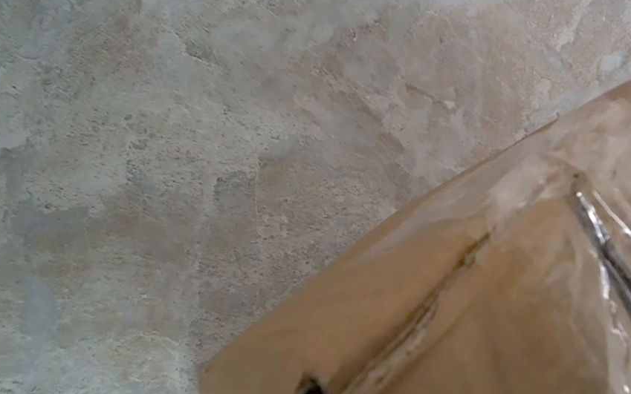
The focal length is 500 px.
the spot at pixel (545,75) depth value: 33.0 cm.
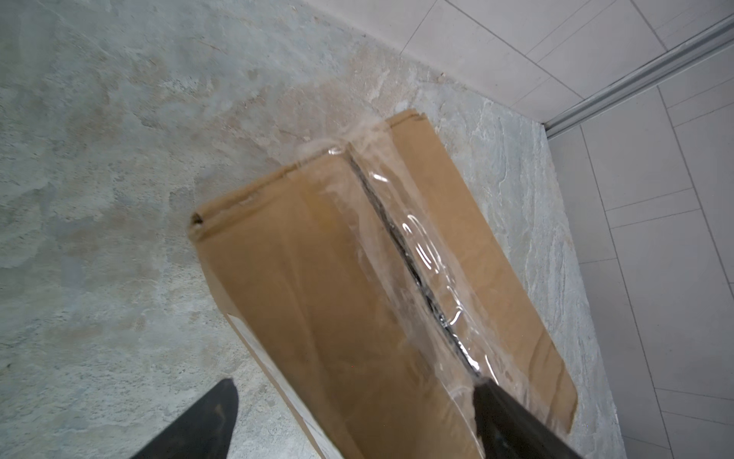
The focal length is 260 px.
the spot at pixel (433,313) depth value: 10.7 cm.
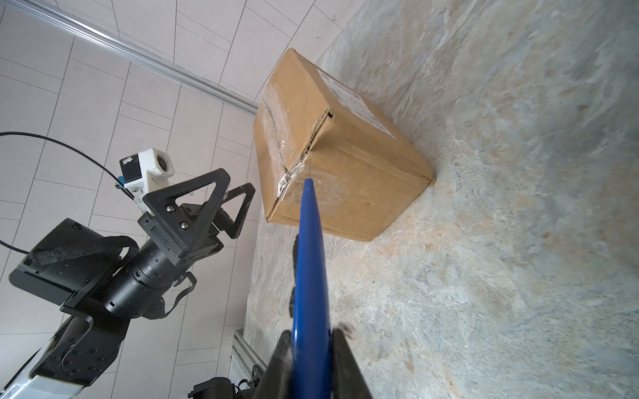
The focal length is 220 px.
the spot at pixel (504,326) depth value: 18.4 cm.
